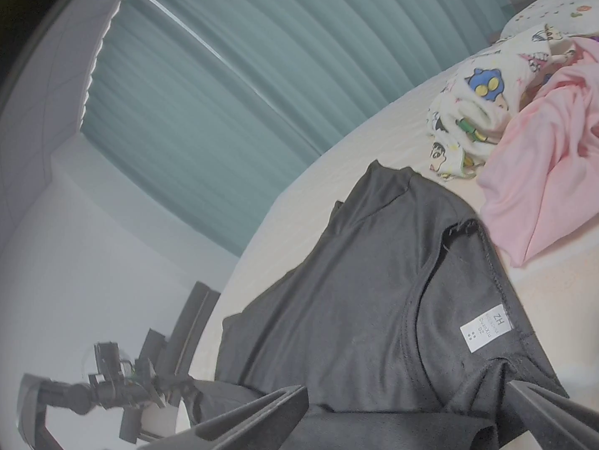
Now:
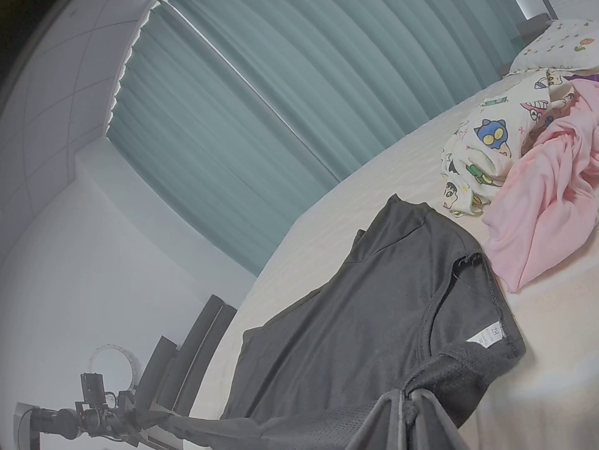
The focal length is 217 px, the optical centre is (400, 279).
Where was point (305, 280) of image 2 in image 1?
[283, 260]
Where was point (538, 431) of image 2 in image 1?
hidden
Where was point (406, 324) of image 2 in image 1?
[388, 307]
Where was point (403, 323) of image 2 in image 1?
[384, 305]
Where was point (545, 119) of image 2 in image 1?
[544, 75]
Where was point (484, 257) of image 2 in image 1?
[480, 224]
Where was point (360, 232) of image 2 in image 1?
[338, 203]
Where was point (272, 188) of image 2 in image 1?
[252, 166]
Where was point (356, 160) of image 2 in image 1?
[339, 134]
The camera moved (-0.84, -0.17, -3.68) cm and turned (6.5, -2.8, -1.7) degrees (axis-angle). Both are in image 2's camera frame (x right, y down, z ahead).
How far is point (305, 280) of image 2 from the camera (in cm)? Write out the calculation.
Same point in image 1: (283, 260)
Lens distortion: too large to triangulate
Depth by eye ≈ 49.4 cm
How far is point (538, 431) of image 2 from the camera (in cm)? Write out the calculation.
Same point in image 1: hidden, so can't triangulate
Depth by eye ≈ 10.3 cm
